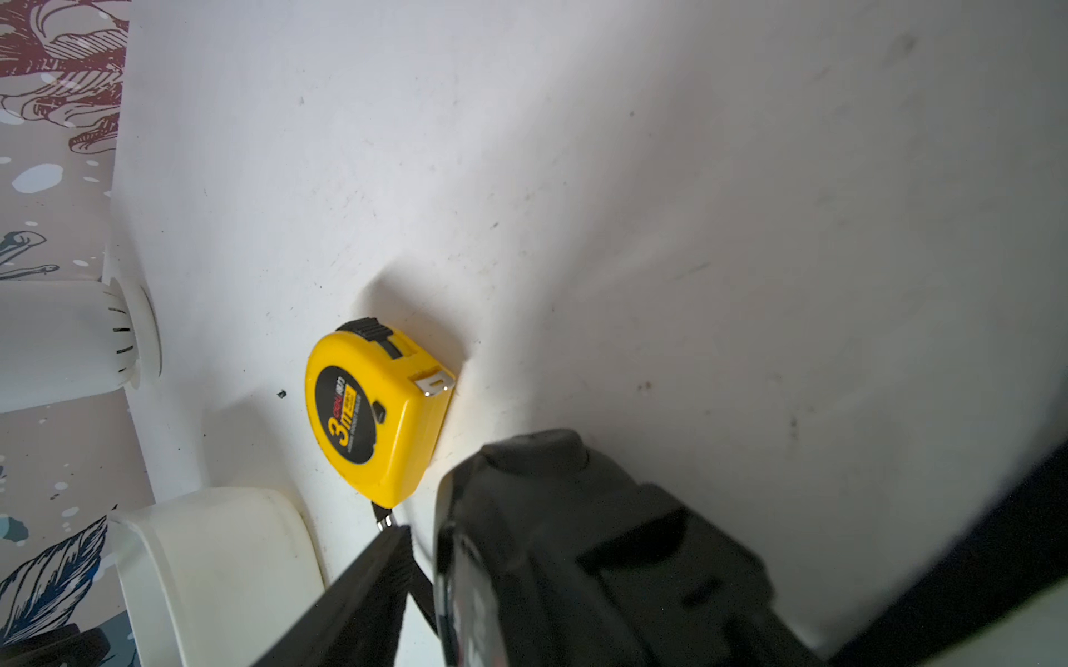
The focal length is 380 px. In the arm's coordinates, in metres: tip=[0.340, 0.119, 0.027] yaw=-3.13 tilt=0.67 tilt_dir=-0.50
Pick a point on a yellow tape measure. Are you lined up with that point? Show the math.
Yellow tape measure: pixel (376, 383)
Going straight down, the gripper lands at: (579, 499)
Offset right in the image ≈ -0.063 m
Offset up in the image ≈ 0.029 m
Image right, in the arm's axes = (cos(yaw), sin(yaw)) = (cos(-3.13), sin(-3.13)) = (-1.000, -0.012)
Image up, in the arm's axes = (-sin(yaw), cos(yaw)) = (0.012, -1.000)
Move = offset right × image right + offset up × image up = -0.063 × (-1.000, -0.012) + 0.029 × (0.012, -1.000) = (0.063, -0.028) m
Goal = tip + move = (0.340, 0.119) + (0.063, -0.028) = (0.403, 0.091) m
Length of the move = √(0.063² + (-0.028)²) = 0.069 m
Lined up (within 0.02 m)? 0.069 ≥ 0.02, so no
